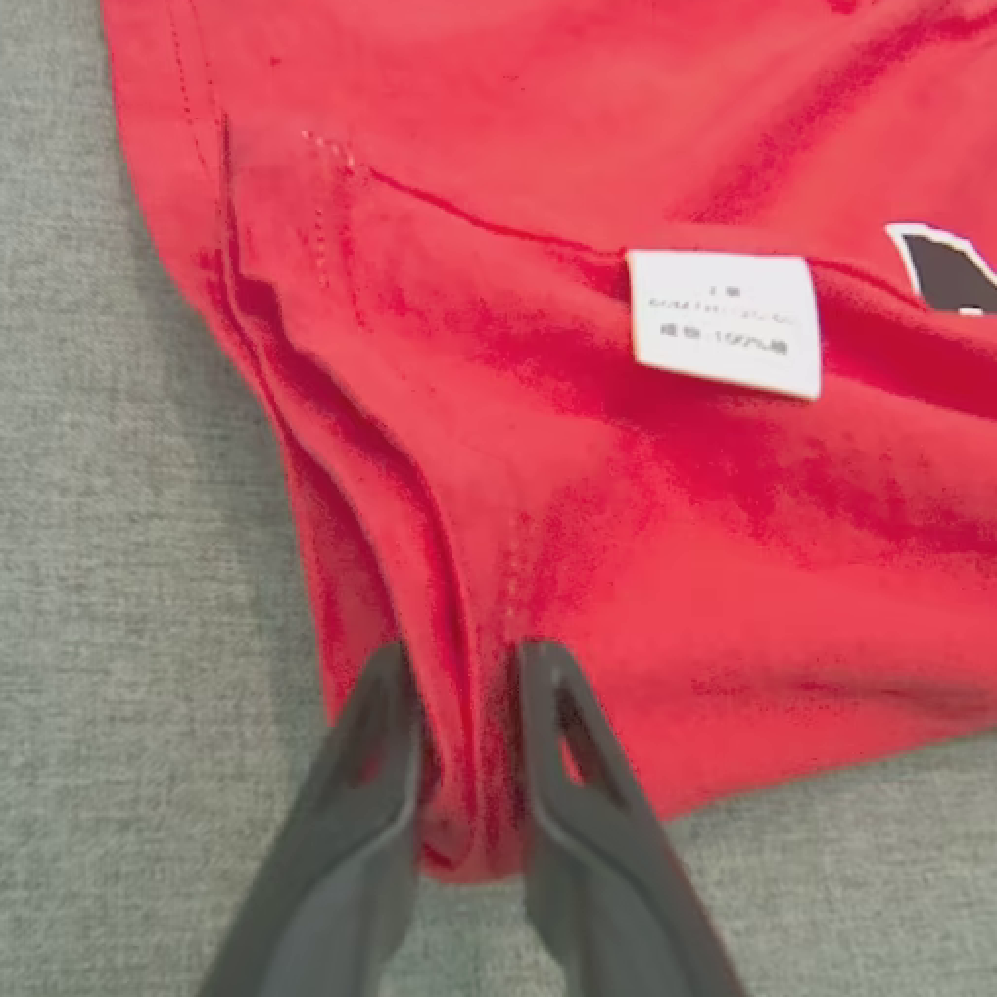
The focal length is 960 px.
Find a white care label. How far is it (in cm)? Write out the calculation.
Location: (723, 308)
Edge pixels: (633, 316), (817, 328)
Size in pixels = √((817 − 633)² + (328 − 316)²) = 184 px
Real size ≈ 2.8 cm
Depth = focal length × real size ÷ size in pixels = 960 × 2.8 ÷ 184 = 14.6 cm
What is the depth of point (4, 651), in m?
0.132
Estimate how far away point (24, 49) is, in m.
0.180
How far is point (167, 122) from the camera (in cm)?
16.8
